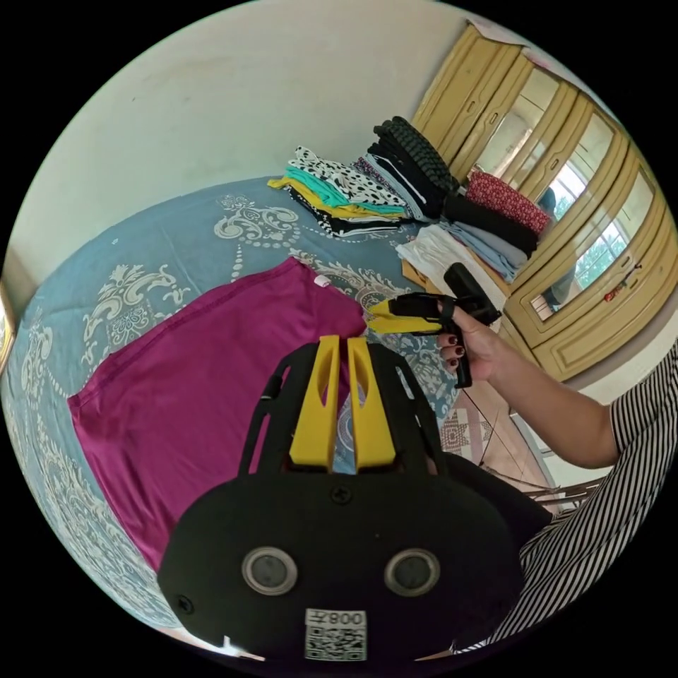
Q: I'd like the distance from the camera to the point at (442, 235). (in metres) Tell me briefly.
A: Around 0.60 m.
Q: quick check: the point at (448, 436) or the point at (167, 333) closer to cam? Tell me briefly.
A: That would be the point at (167, 333).
Q: Could you estimate how far the point at (198, 474) is from the camera, in metres? Tell me briefly.
A: Looks like 0.18 m.
Q: Could you work out the distance between the point at (331, 248) and the point at (167, 333), in metres? Tell me briefly.
A: About 0.41 m.
Q: Estimate how far from the lens the point at (418, 352) is. (in metres) Tell me briefly.
A: Close to 0.39 m.
Q: Estimate the distance from the camera to the point at (314, 218). (in metres) Tell me briefly.
A: Around 0.52 m.
Q: In this image, is the point at (331, 248) over 0.7 m away from the camera?
A: no
